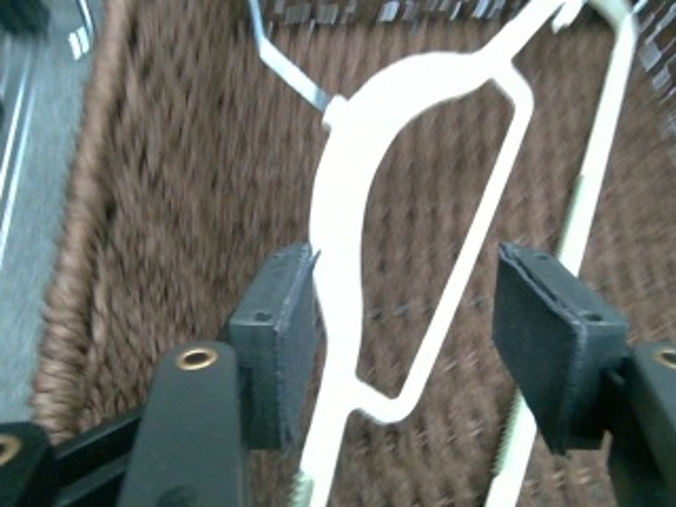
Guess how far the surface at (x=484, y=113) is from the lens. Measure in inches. 10.0
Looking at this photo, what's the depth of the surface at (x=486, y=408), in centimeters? 19.4
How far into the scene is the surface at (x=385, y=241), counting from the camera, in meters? 0.223
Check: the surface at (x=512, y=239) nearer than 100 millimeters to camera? No.
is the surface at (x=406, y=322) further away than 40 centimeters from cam No.
